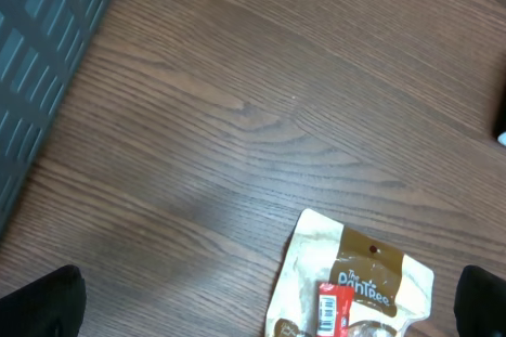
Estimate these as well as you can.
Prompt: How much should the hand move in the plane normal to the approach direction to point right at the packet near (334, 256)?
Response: 6.4 cm right / 14.9 cm down.

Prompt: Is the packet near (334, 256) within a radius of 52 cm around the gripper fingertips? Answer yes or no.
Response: Yes.

